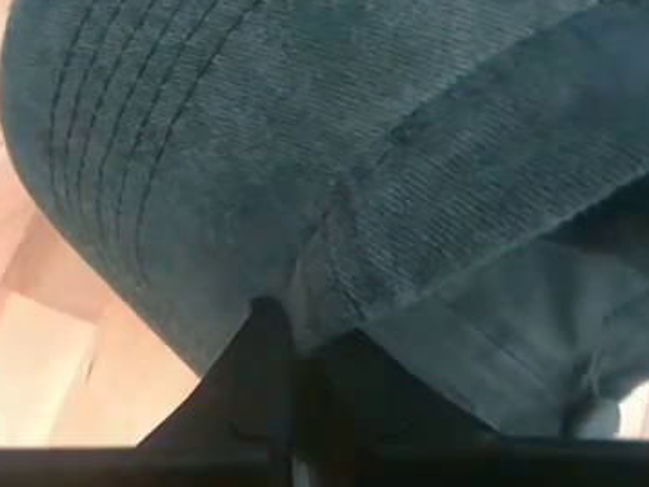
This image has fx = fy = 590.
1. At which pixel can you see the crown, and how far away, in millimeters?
(384, 286), 86 mm
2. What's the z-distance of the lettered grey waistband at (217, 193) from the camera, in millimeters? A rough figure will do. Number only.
Not in frame
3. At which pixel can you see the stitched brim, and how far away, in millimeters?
(148, 113), 105 mm
